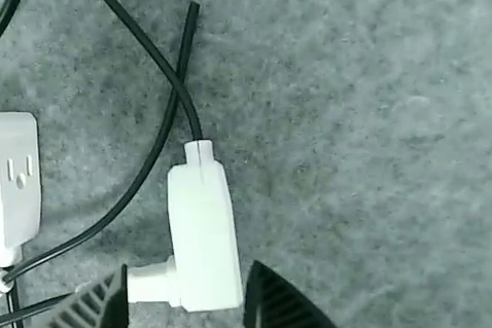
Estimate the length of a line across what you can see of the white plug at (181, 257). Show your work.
Actual size ≈ 4.8 cm
Edge pixels: (170, 169), (188, 310)
Apparent size = √((188 - 170)² + (310 - 169)²) = 142 px
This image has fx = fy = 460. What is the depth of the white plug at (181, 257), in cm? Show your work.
Distance from the camera = focal length · actual size / apparent size = 460 · 4.8 / 142 = 15.5 cm
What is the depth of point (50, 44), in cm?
17.8
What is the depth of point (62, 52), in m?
0.178
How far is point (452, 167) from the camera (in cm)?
16.5
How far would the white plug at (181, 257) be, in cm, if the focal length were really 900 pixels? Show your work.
Distance from the camera = focal length · actual size / apparent size = 900 · 4.8 / 142 = 30.4 cm
